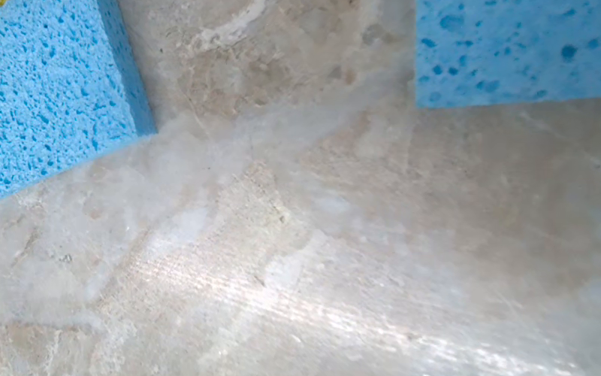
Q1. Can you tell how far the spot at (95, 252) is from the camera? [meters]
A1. 0.227 meters or so.

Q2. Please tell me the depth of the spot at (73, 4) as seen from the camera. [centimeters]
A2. Depth: 19.1 centimeters.

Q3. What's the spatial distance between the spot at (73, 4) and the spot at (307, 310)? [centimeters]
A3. It comes to 14.8 centimeters.

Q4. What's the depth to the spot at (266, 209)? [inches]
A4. I'd say 7.9 inches.

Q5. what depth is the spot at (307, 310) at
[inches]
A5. I'd estimate 8.0 inches.

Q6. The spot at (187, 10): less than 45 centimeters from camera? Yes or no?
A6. Yes

